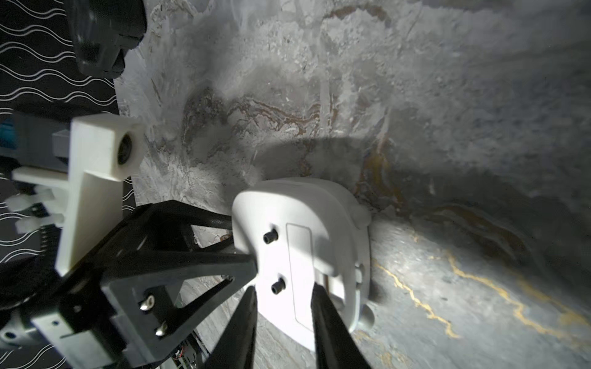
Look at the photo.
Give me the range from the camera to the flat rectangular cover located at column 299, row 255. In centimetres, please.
11.0cm

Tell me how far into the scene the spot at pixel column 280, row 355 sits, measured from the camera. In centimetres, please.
20.7cm

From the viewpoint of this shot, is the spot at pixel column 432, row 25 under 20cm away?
yep

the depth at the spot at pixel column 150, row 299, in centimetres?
12.0cm

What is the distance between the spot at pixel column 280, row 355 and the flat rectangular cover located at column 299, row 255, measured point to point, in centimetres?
16.0cm

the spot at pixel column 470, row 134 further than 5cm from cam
yep

